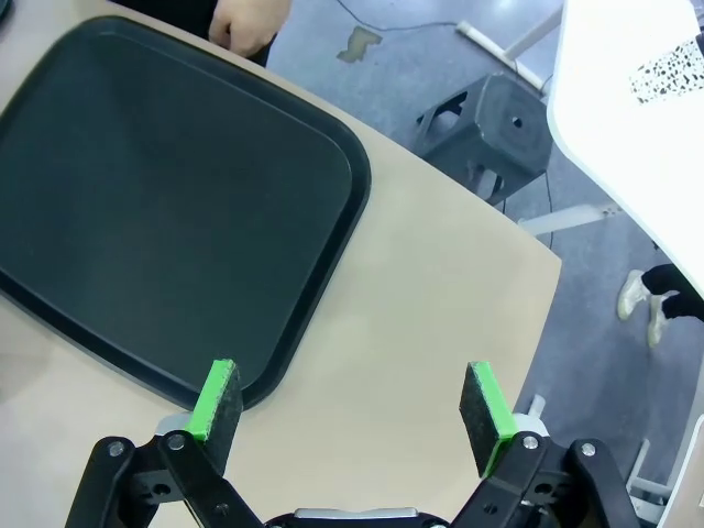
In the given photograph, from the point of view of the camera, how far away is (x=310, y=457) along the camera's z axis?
0.312 meters

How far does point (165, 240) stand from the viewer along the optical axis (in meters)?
0.290

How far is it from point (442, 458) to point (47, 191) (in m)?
0.429

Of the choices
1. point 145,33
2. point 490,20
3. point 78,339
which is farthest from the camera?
point 490,20

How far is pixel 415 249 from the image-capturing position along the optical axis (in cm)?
35.3

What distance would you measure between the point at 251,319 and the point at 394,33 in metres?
1.472

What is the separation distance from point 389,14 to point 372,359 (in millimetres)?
1539

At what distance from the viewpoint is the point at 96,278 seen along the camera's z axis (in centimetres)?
27.0

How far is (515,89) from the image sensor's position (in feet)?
3.275

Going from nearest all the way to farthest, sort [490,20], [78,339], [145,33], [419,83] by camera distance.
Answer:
1. [78,339]
2. [145,33]
3. [419,83]
4. [490,20]

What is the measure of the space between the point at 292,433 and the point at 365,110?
1.221 meters

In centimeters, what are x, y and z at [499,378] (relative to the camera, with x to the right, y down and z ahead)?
(14.6, 10.4, 37.0)

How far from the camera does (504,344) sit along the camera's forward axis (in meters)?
0.374

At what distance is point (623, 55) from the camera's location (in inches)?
20.33

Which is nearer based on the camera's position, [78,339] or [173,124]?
[78,339]

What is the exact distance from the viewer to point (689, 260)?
52.7cm

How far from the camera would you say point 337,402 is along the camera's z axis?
12.70 inches

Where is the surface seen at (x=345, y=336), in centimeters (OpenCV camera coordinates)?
(-0.6, 5.1, 32.9)

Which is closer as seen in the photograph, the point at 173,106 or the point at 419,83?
the point at 173,106

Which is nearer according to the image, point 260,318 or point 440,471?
point 260,318

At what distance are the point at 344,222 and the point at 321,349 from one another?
10.6 cm

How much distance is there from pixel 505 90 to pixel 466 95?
0.372ft

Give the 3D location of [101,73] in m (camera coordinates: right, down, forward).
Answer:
(-0.228, -0.182, 0.277)
